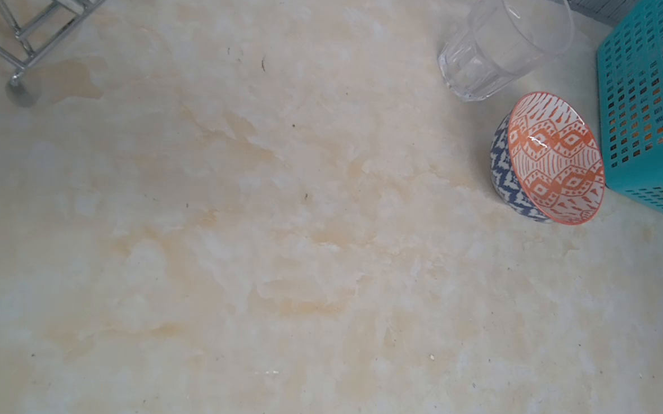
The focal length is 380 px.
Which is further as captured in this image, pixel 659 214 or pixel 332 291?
pixel 659 214

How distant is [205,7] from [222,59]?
0.140 feet

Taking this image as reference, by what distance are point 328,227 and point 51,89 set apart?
20.4 cm

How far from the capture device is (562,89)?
44.6 cm

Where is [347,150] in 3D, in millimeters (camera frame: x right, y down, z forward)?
(14, -43, 316)

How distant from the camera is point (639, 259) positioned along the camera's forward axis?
0.426 meters

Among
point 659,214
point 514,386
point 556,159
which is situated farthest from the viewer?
point 659,214

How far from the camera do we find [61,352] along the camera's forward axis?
0.694 ft

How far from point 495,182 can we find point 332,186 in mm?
154

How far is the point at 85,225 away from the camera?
0.758 ft

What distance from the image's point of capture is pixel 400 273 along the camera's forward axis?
12.11 inches

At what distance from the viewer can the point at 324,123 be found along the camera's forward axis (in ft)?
1.029

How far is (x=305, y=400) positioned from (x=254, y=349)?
0.049 m

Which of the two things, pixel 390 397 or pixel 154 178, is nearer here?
pixel 154 178

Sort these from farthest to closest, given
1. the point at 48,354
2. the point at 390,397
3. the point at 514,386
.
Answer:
the point at 514,386 > the point at 390,397 > the point at 48,354

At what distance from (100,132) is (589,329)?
45.0cm

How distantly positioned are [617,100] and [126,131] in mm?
498

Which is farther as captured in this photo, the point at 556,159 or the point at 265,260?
the point at 556,159

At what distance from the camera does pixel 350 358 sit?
0.275 metres

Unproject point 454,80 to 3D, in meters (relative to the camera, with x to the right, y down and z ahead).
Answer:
(0.119, -0.113, 0.369)

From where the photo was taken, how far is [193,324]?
241 mm

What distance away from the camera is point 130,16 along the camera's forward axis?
273 millimetres

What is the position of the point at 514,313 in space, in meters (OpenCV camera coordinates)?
(0.165, 0.090, 0.342)
